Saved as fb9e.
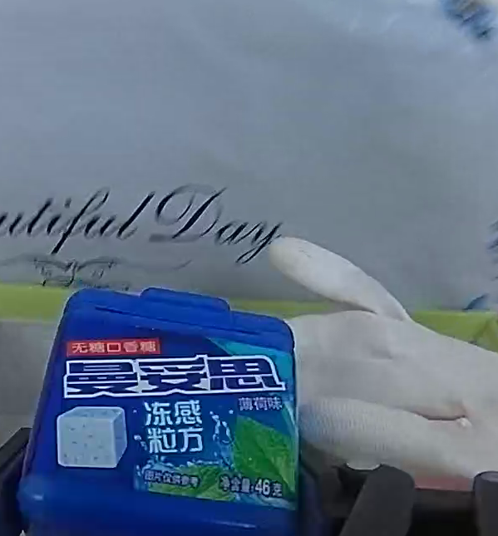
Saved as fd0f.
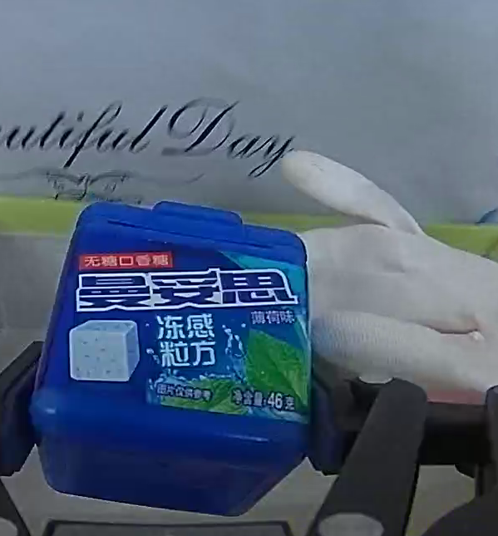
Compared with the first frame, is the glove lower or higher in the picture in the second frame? higher
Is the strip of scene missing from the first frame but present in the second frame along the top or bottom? bottom
